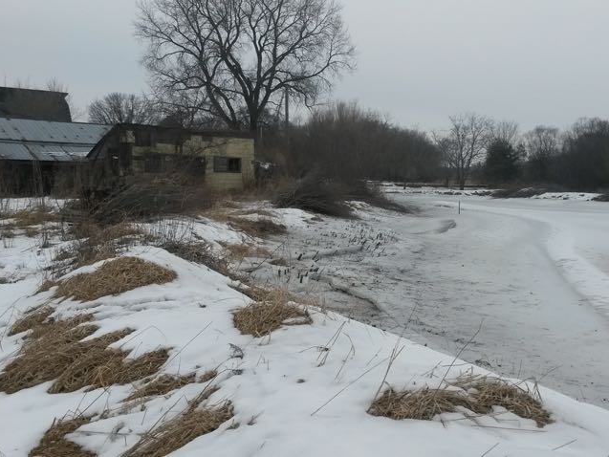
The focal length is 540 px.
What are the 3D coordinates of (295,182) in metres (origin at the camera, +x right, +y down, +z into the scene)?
(-0.35, -1.96, 23.07)

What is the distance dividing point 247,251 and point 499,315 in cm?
525

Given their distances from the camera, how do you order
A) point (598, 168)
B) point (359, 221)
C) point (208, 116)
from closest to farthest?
1. point (359, 221)
2. point (208, 116)
3. point (598, 168)

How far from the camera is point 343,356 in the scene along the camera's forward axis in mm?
3793

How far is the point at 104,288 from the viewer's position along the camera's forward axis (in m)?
5.73

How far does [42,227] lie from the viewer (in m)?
12.3

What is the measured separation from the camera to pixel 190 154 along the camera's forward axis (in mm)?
24456

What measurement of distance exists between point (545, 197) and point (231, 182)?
29.7 meters

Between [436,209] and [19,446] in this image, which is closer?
[19,446]

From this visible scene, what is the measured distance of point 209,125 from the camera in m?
37.1

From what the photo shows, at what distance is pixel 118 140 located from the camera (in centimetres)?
2399

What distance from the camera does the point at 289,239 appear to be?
14610 millimetres

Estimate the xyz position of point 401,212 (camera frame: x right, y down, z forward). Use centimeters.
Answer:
(523, -86, 2917)

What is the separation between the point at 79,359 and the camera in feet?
13.6

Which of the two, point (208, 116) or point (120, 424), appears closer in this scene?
point (120, 424)

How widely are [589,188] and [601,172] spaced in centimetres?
187

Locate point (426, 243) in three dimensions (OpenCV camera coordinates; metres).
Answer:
(3.62, 0.44, 15.86)

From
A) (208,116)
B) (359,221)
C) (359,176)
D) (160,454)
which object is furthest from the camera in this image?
(208,116)

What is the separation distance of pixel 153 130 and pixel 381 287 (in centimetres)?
1741

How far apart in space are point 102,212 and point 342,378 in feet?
30.2

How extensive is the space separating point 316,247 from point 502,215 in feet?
54.7

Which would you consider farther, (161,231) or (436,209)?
(436,209)

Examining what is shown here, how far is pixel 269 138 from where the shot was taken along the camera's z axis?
36.4 metres
